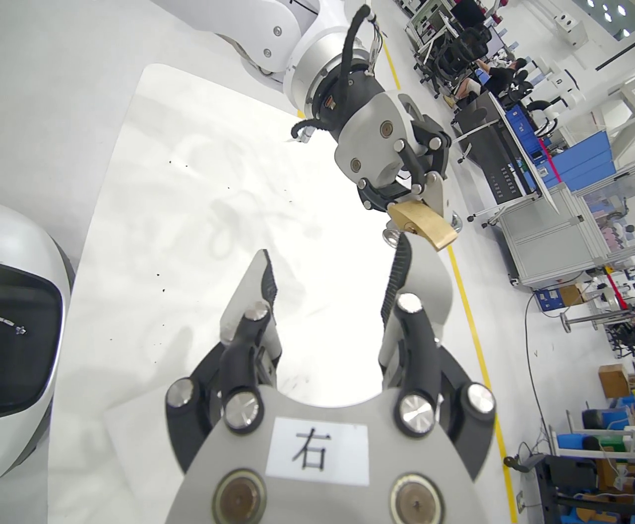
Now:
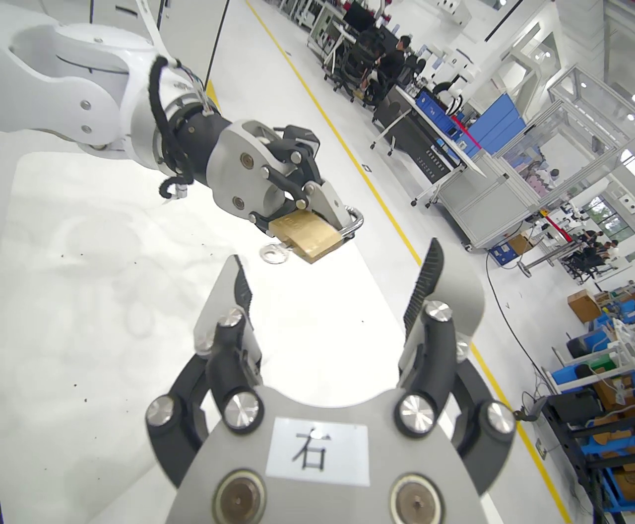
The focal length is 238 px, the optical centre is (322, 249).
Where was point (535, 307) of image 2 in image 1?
[563, 364]
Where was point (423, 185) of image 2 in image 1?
[486, 203]
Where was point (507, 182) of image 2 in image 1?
[580, 225]
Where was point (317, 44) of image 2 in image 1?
[416, 31]
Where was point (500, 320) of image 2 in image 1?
[523, 365]
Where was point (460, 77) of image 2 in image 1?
[561, 100]
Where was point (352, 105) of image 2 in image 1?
[435, 101]
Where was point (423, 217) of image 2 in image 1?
[476, 235]
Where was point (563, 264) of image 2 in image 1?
[607, 331]
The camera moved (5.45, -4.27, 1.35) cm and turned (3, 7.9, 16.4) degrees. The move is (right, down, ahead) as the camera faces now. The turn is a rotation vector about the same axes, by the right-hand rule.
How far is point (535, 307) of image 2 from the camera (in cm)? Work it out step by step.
In image 1: (563, 364)
Lens distortion: too large to triangulate
Estimated depth ≈ 317.9 cm
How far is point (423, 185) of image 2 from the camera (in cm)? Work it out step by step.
In image 1: (486, 203)
Lens distortion: small
With the camera's turn undone = (486, 203) rotated by (-3, -7.9, -16.4) degrees = (425, 183)
Parallax in x = 425 - 423 = 2 px, too small to triangulate
Estimated depth ≈ 354.4 cm
